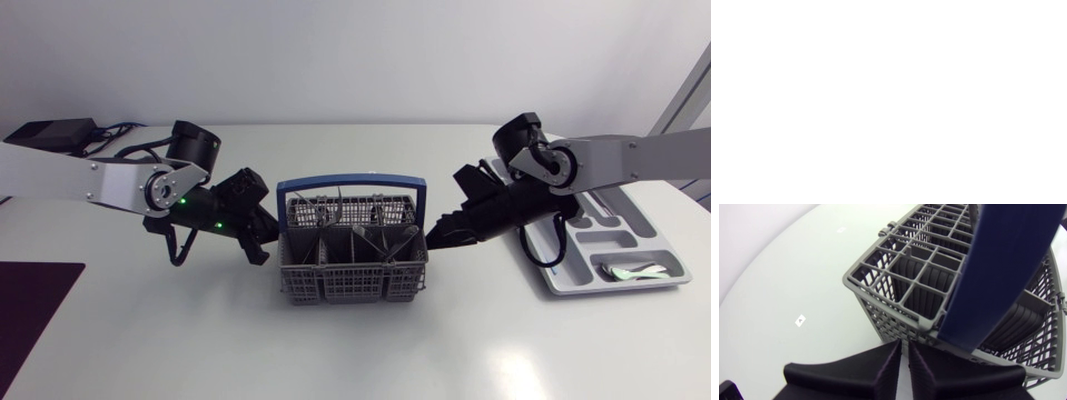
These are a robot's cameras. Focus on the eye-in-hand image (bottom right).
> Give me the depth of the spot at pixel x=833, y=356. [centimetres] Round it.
19 centimetres.
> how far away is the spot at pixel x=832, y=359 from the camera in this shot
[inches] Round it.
7 inches.
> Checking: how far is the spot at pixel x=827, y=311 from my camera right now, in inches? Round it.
9 inches.
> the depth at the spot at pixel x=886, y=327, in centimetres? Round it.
12 centimetres.
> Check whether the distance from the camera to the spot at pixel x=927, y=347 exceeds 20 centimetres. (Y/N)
N.
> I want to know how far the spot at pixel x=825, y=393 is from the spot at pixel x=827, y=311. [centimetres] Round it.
20 centimetres.
